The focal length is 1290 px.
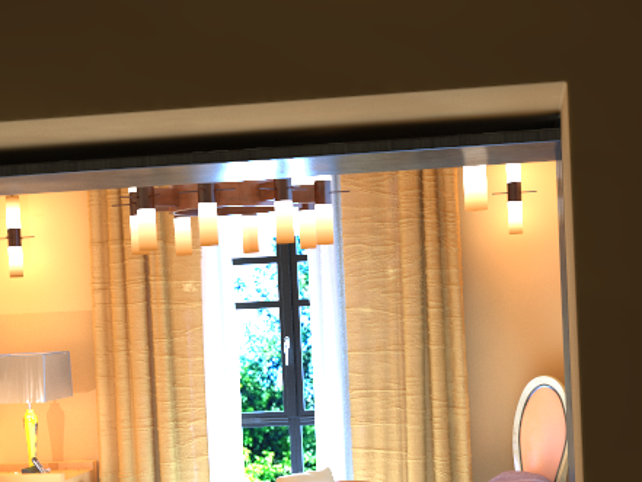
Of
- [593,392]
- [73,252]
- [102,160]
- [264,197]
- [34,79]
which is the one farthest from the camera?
[73,252]

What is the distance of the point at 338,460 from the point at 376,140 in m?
4.41

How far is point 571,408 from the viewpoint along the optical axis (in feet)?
13.1

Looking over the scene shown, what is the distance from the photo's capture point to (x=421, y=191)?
8.17m

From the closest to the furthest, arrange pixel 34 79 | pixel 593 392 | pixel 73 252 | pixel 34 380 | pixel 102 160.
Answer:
1. pixel 593 392
2. pixel 34 79
3. pixel 102 160
4. pixel 34 380
5. pixel 73 252

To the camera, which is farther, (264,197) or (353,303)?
(353,303)

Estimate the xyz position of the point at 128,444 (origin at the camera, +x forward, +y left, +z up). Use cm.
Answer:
(833, 125, -133)

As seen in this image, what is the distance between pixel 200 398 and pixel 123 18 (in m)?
4.96

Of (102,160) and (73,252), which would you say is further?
(73,252)

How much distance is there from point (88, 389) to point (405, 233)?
2387 mm

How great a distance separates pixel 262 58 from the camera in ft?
11.8

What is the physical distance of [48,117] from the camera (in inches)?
145

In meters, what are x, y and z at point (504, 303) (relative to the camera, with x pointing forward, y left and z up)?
(8.21, -1.17, -0.40)

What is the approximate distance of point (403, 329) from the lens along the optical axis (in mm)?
8167

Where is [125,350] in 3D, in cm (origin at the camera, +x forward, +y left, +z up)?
(837, 127, -71)

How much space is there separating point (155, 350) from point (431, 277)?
185 cm

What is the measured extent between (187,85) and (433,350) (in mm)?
4691

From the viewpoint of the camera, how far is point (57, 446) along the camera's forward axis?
8.62 meters

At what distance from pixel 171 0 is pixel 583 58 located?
1.14 meters

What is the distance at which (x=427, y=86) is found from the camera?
352 cm

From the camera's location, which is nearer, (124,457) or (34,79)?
(34,79)

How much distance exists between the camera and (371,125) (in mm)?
4129

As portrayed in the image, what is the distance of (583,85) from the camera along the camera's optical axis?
3457 millimetres
